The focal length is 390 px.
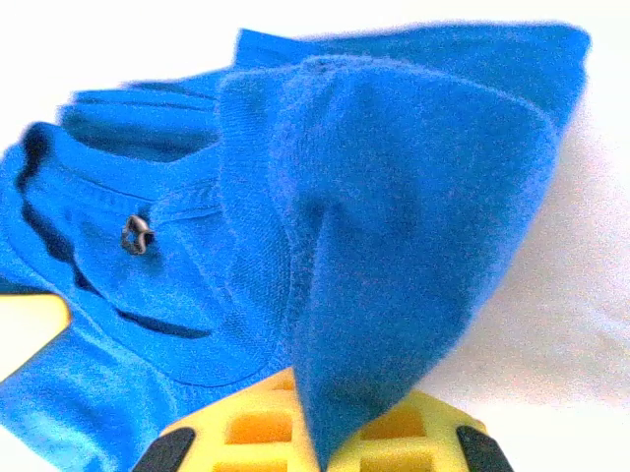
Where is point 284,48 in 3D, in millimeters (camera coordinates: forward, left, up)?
(129, 10, 64)

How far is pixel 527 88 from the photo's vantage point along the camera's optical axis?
91 millimetres

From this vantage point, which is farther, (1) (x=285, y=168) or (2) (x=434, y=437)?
(1) (x=285, y=168)

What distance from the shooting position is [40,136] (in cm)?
17.9

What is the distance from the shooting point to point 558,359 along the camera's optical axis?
0.097 metres

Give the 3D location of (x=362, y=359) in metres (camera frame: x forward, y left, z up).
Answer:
(0.078, -0.010, -0.024)

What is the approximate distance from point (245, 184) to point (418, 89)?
0.055m

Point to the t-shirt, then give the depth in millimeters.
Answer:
(394, 197), 90 millimeters

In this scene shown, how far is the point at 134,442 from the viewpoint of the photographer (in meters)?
0.167

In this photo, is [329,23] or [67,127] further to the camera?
[67,127]

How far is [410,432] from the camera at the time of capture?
0.066m

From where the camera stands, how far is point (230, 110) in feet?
0.380

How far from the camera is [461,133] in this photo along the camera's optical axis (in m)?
0.086

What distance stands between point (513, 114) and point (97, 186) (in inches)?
6.15

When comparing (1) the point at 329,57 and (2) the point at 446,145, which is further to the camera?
(1) the point at 329,57

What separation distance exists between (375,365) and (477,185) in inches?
1.74

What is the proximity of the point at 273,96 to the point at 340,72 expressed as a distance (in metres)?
0.021

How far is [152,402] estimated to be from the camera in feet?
0.522
